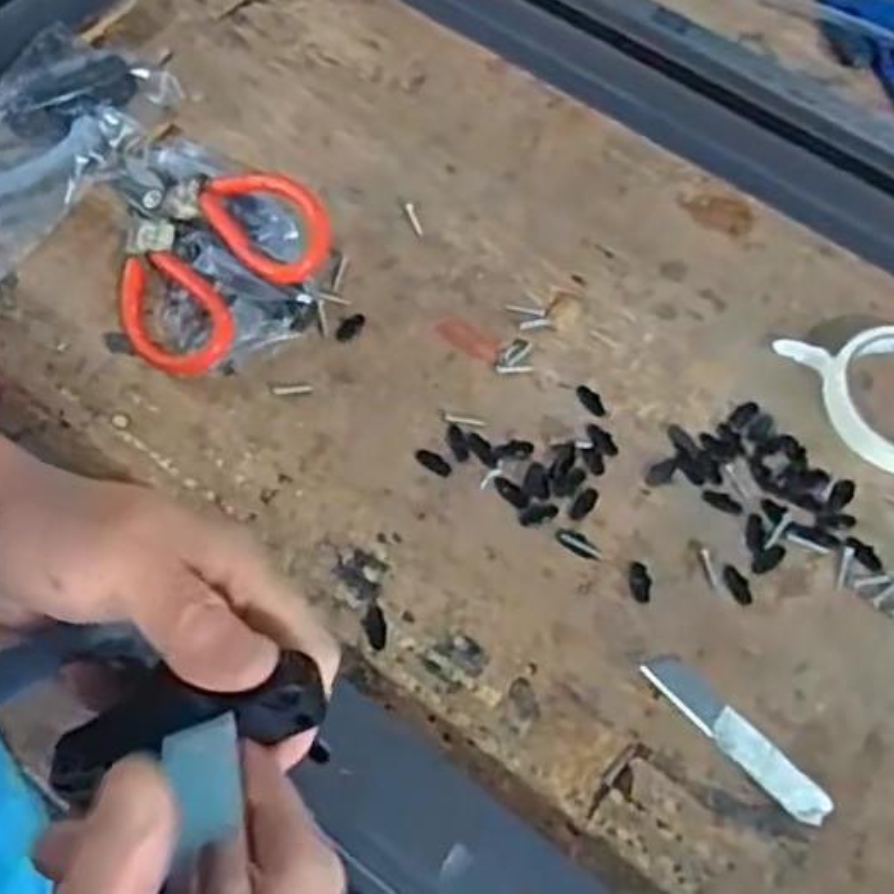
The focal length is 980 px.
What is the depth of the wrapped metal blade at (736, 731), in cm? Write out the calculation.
Endpoints: (652, 658), (823, 819)
Actual span ≈ 11.9 cm
Span in the image = √((823 − 652)² + (819 − 658)²) = 235 px
Depth = focal length × actual span ÷ span in the image = 980 × 11.9 ÷ 235 = 49.6 cm
